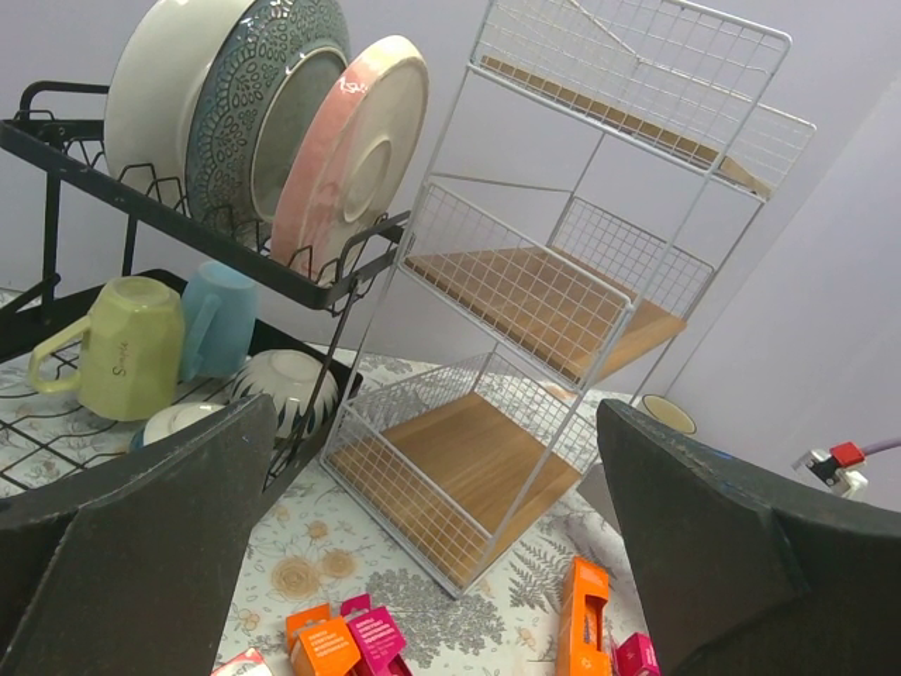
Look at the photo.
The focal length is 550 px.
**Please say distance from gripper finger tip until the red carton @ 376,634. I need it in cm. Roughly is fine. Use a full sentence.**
Measured at the fingertips, my distance to the red carton @ 376,634 is 32 cm.

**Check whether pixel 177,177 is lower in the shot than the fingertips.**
No.

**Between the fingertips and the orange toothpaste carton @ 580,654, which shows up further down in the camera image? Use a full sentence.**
In the camera image, the orange toothpaste carton @ 580,654 appears further down.

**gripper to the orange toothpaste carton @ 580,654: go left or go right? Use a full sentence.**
To grasp the orange toothpaste carton @ 580,654, the jaws have to slide right.

